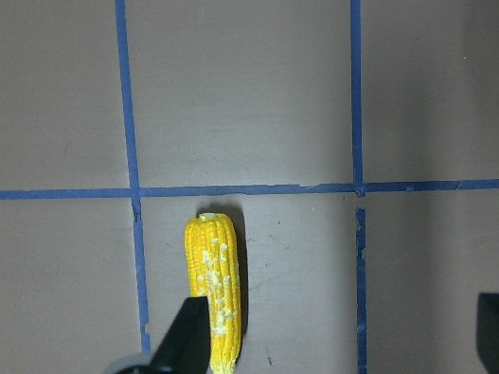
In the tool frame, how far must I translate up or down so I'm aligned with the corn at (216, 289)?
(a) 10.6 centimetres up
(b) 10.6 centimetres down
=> b
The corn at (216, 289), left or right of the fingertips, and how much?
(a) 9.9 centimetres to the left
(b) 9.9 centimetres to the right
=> a
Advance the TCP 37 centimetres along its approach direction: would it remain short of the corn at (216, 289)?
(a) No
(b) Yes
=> a
